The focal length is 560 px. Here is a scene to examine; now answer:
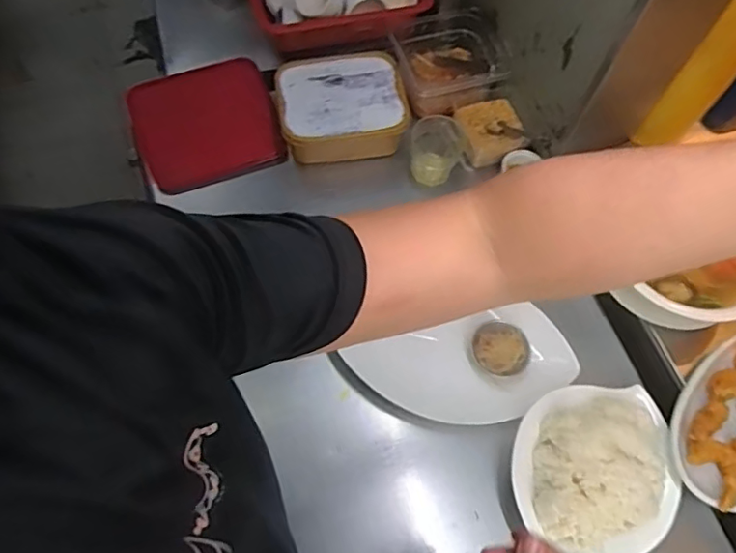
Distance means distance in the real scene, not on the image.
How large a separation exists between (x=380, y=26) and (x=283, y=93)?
0.617ft

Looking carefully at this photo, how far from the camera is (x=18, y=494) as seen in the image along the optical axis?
18.8 cm

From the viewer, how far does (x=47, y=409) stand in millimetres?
198

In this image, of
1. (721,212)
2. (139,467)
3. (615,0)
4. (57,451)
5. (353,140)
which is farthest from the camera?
(353,140)

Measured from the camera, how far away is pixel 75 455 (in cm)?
20.1

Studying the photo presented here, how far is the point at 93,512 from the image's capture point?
20.5cm

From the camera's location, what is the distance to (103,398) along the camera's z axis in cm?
20.9

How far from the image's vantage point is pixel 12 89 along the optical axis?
67.11 inches

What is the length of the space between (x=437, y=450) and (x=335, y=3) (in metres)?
0.666

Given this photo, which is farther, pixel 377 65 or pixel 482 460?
pixel 377 65

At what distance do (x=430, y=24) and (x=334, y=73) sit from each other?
181 mm

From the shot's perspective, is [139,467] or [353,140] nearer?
[139,467]

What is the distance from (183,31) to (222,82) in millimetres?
626

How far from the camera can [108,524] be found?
209mm

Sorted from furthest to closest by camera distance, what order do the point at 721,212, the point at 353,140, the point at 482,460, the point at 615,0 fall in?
the point at 353,140
the point at 482,460
the point at 615,0
the point at 721,212

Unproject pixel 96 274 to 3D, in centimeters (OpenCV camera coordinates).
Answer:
(-10.4, -0.1, 21.5)

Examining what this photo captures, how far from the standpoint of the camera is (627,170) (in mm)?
302

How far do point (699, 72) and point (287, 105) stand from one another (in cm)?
55.8

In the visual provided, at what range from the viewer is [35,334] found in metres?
0.201

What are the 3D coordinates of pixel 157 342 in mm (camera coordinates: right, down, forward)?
(-83, 26, 224)

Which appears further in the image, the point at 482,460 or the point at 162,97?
the point at 162,97

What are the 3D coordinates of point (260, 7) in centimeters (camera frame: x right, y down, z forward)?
(-18.0, -45.0, 94.4)

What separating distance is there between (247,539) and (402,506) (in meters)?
0.430
